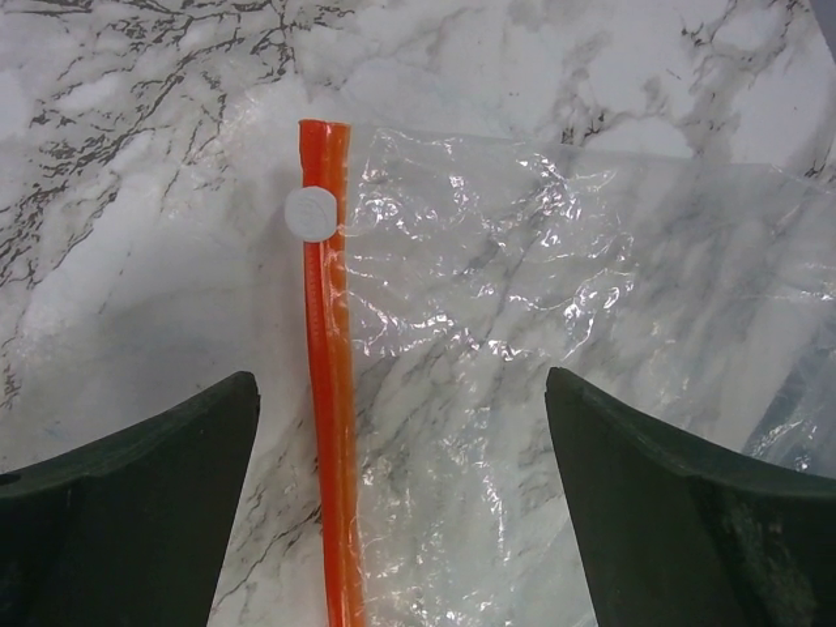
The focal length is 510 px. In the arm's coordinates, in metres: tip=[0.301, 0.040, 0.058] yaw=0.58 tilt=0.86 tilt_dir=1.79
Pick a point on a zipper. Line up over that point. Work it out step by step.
Zipper: pixel (328, 393)
Spot straight below the gripper: (358, 359)
Error right in the picture ≈ -0.012 m
Error up in the picture ≈ -0.011 m
Picture right, in the arm's axes = (cos(yaw), sin(yaw)) = (cos(0.58), sin(0.58)) = (0.836, 0.548)
Picture up, in the arm's axes = (-sin(yaw), cos(yaw)) = (-0.548, 0.836)
Move = error right × picture right + error up × picture up = -0.012 × (0.836, 0.548) + (-0.011) × (-0.548, 0.836) = (-0.004, -0.016) m
Goal = tip + move = (0.301, 0.040) + (-0.004, -0.016) = (0.297, 0.024) m
Distance to move = √((-0.004)² + (-0.016)²) = 0.016 m
Already lined up (within 0.02 m)? 0.016 < 0.02, so yes
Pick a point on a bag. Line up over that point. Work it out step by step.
Bag: pixel (549, 328)
Spot straight below the gripper: (358, 359)
Error right in the picture ≈ 0.087 m
Error up in the picture ≈ 0.007 m
Picture right, in the arm's axes = (cos(yaw), sin(yaw)) = (cos(0.58), sin(0.58)) = (0.836, 0.548)
Picture up, in the arm's axes = (-sin(yaw), cos(yaw)) = (-0.548, 0.836)
Move = error right × picture right + error up × picture up = 0.087 × (0.836, 0.548) + 0.007 × (-0.548, 0.836) = (0.069, 0.054) m
Goal = tip + move = (0.301, 0.040) + (0.069, 0.054) = (0.370, 0.094) m
Distance to move = √(0.069² + 0.054²) = 0.088 m
Already lined up (within 0.02 m)? 0.088 ≥ 0.02, so no
